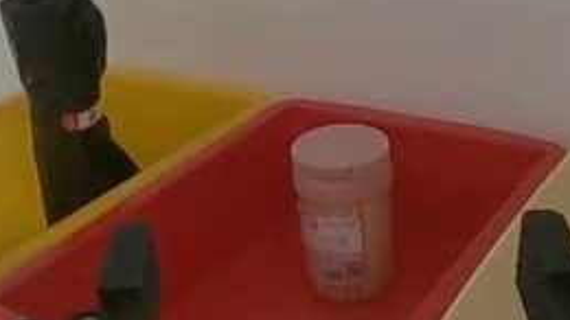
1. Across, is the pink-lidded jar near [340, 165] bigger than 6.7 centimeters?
No.
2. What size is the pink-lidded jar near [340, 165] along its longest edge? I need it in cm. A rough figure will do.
9 centimeters.
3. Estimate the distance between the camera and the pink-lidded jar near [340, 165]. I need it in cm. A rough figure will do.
42 centimeters.
